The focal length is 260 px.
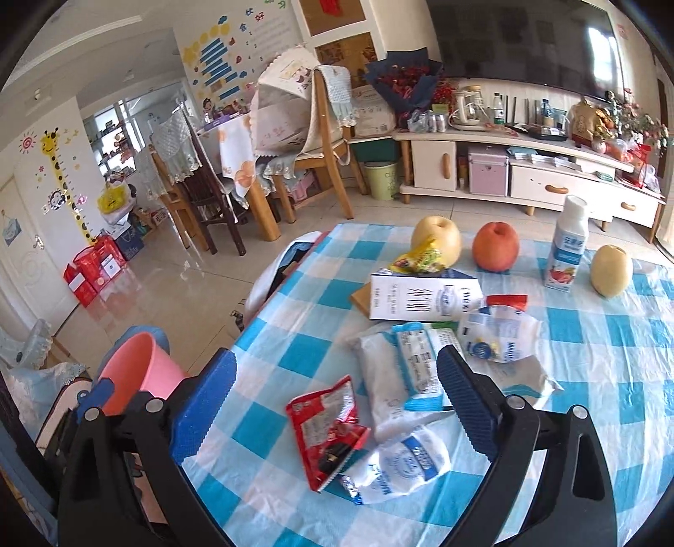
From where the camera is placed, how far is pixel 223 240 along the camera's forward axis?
179.1 centimetres

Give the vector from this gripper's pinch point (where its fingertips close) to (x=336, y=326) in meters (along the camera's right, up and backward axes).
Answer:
(-0.004, -0.028, -0.218)

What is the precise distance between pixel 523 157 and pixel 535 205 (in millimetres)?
263

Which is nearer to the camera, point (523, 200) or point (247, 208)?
point (523, 200)

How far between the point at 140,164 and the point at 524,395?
7.067ft

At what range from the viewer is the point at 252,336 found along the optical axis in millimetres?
357

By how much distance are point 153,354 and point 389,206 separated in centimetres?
149.6

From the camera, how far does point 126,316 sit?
4.619 ft

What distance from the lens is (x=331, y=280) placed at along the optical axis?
0.423 meters

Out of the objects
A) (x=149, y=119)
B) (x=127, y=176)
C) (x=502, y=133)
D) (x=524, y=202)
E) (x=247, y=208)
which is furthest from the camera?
(x=149, y=119)

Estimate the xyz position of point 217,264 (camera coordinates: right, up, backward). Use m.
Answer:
(-0.787, 0.095, -1.547)

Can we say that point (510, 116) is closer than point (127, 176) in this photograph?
Yes

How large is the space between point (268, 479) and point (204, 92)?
2.956 metres

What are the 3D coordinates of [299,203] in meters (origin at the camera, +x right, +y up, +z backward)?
(-0.286, 0.548, -1.821)

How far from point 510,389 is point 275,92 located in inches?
61.68

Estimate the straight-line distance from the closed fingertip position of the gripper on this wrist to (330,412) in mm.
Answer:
147

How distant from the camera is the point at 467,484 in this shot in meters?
0.158

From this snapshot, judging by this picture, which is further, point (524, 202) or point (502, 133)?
point (524, 202)

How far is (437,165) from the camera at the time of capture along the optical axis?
1247 mm

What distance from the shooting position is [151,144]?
45.11 inches

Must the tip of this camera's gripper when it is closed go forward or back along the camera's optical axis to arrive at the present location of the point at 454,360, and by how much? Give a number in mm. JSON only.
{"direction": "back", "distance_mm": 34}

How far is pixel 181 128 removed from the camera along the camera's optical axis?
3.026ft

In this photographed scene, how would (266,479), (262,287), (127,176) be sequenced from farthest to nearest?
(127,176) > (262,287) > (266,479)

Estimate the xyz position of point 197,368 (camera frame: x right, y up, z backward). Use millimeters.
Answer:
(-601, -383, -937)

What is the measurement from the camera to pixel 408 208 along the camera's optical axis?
1.471m

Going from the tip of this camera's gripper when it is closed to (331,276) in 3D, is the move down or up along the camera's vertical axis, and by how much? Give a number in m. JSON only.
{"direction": "up", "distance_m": 0.040}

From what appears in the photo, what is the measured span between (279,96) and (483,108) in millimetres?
1160
